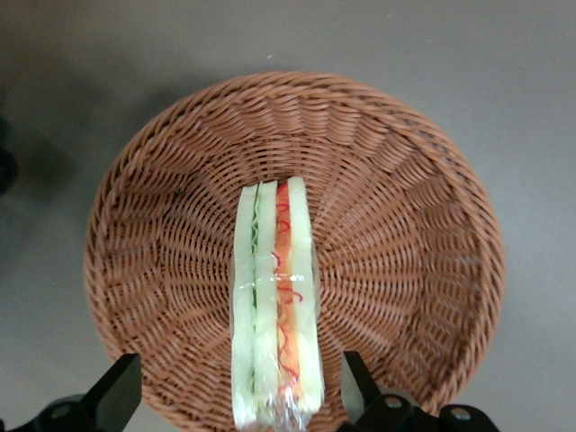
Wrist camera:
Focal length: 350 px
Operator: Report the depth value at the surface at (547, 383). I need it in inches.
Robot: Somewhere near 12.2 in.
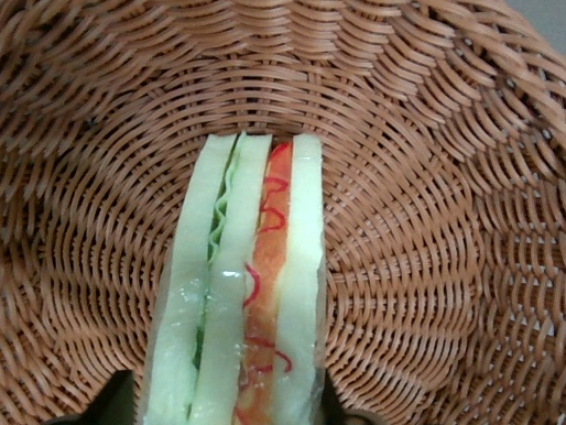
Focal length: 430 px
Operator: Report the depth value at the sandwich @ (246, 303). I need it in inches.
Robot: Somewhere near 5.2 in.
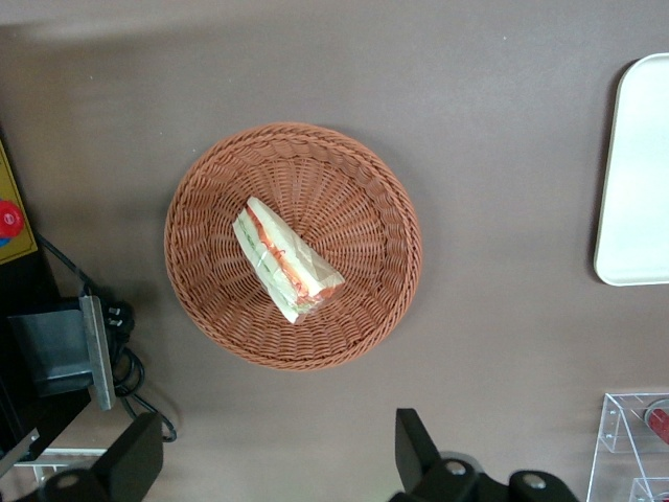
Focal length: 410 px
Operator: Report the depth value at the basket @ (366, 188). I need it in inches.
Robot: Somewhere near 18.5 in.
